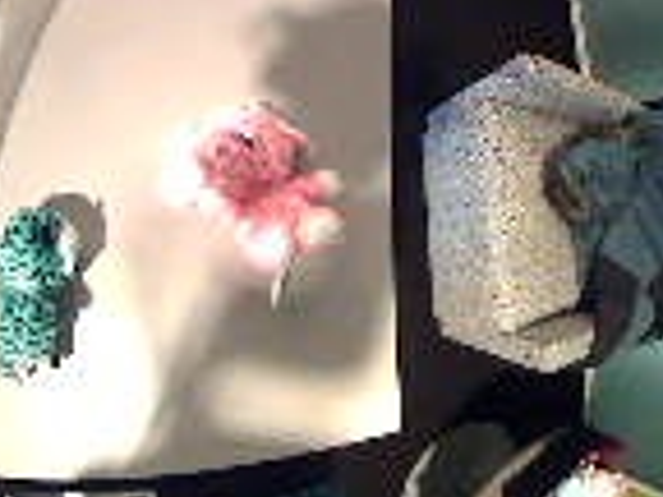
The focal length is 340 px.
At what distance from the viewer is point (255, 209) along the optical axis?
0.308 metres

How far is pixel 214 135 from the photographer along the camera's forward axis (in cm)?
30.8

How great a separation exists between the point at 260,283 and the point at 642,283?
108.2cm

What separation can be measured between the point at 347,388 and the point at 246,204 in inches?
9.15

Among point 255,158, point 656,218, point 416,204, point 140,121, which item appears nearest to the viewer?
point 255,158

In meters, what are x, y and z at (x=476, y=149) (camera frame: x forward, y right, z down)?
(0.887, 0.394, -0.286)

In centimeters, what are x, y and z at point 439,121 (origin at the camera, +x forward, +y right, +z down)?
(107.9, 34.5, -43.2)

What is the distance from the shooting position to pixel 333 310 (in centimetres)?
38.4

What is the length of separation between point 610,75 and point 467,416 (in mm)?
2079

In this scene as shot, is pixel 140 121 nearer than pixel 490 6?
Yes

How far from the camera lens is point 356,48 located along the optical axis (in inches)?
15.57

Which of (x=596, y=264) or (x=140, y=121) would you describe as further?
(x=596, y=264)

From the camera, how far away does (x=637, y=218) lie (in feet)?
2.618

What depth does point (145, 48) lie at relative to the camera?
13.07 inches

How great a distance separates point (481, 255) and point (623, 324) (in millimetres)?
471

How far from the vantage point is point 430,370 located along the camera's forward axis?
1264 mm

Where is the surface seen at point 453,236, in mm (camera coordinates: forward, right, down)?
(1046, 384, -40)

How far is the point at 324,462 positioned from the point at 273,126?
1.341 ft

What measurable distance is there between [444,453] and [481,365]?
416mm

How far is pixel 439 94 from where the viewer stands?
4.281ft

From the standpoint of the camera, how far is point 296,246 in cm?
29.5

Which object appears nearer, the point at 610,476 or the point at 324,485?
the point at 324,485

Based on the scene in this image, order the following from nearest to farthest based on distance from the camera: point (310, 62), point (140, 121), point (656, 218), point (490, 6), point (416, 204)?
point (140, 121)
point (310, 62)
point (656, 218)
point (416, 204)
point (490, 6)
